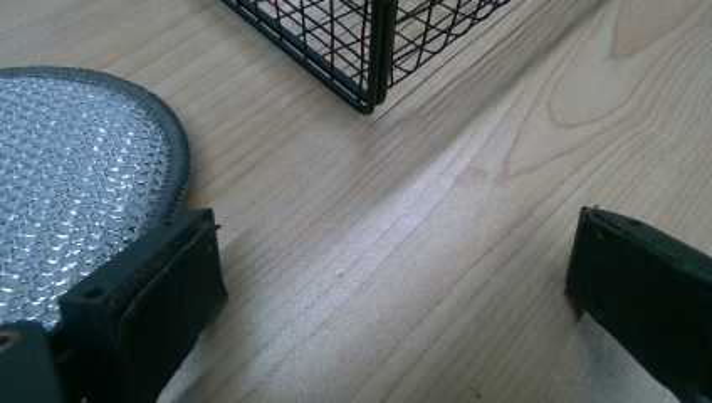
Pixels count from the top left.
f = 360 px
measured depth of pixel [482, 155] = 10.9 cm
pixel [130, 131] depth value = 10.2 cm
which farther pixel [420, 294] or pixel [188, 96] = pixel [188, 96]
